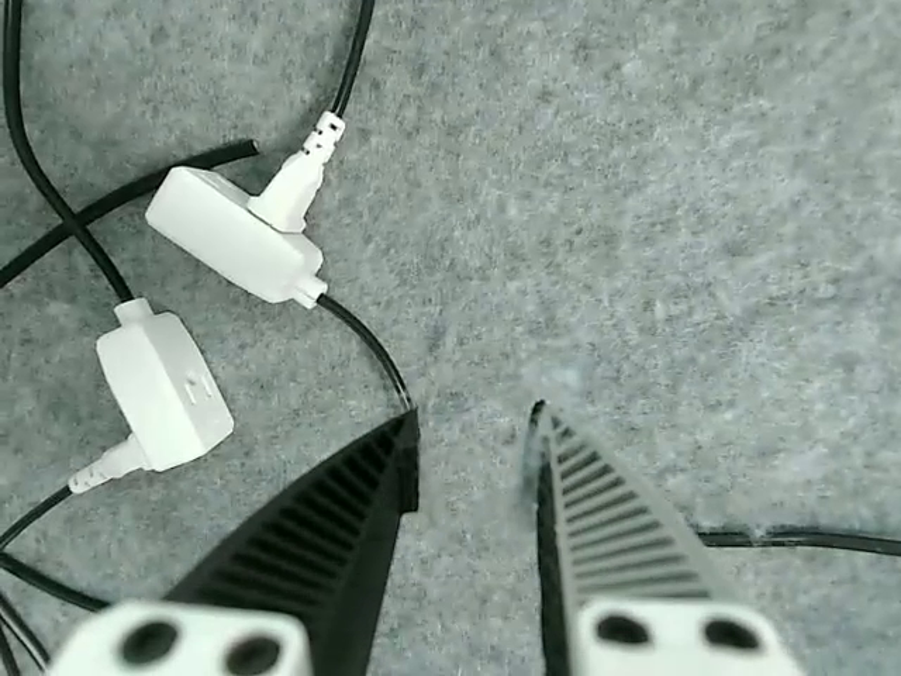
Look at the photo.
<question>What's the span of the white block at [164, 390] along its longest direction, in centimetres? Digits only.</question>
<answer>5.4</answer>
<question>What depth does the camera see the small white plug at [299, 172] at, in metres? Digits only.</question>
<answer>0.191</answer>
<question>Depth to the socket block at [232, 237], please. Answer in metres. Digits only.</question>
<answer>0.188</answer>
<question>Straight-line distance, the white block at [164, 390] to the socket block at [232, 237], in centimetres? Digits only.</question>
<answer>5.6</answer>
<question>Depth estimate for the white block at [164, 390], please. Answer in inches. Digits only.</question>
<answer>8.0</answer>
